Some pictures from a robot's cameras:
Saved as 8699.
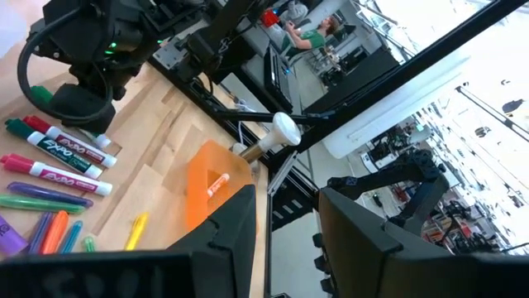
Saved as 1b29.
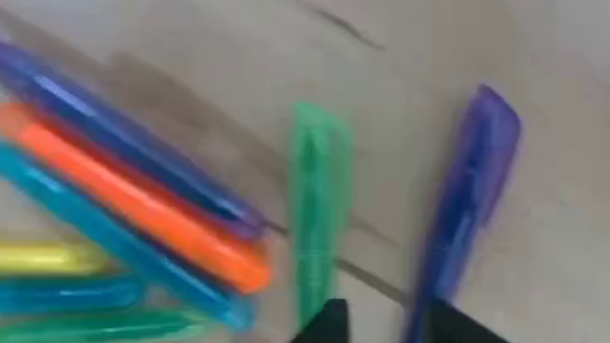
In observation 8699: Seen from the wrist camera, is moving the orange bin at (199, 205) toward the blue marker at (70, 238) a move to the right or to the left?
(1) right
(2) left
(2)

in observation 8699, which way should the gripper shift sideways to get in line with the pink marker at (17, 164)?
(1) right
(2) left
(2)

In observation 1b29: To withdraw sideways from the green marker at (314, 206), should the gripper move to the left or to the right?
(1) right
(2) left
(1)

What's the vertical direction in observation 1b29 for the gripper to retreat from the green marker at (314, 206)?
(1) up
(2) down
(2)

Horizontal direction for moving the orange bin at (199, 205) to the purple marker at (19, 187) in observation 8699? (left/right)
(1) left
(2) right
(1)

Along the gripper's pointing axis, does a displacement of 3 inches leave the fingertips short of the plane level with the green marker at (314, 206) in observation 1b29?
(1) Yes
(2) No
(2)

